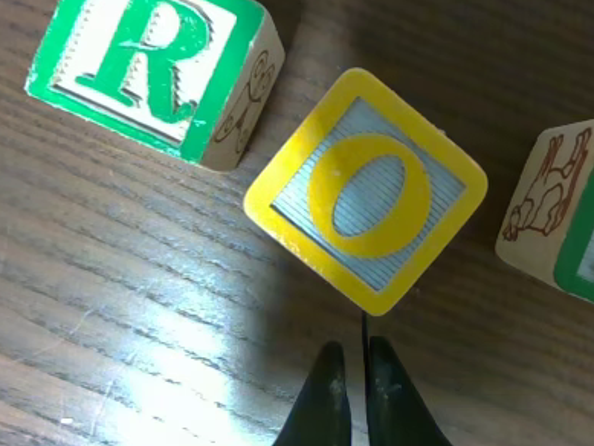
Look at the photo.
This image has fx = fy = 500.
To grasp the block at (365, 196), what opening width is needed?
0.030m
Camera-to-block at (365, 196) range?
0.079m
